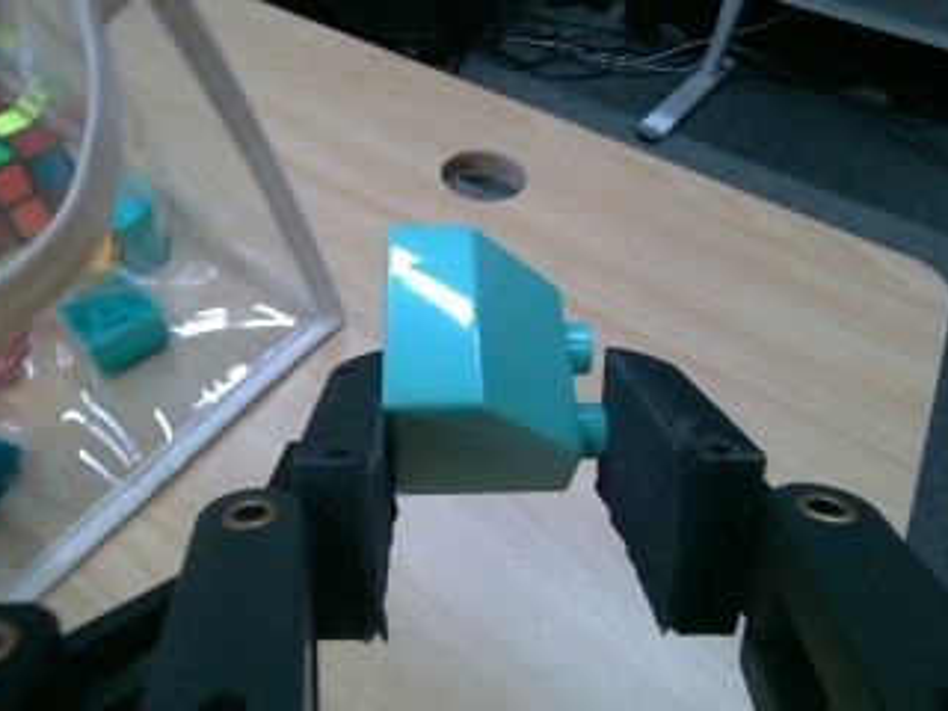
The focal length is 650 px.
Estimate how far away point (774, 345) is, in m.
0.307
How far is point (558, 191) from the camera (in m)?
0.372
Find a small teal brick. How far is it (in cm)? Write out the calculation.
Pixel: (108, 312)
Edges: (93, 284), (136, 359)
Size in pixels = sqrt((136 - 93)**2 + (359 - 284)**2) = 86 px
Actual size ~ 3.7 cm
Distance from the camera = focal length * actual size / size in pixels = 650 * 3.7 / 86 = 28.0 cm
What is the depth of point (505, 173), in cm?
38.5
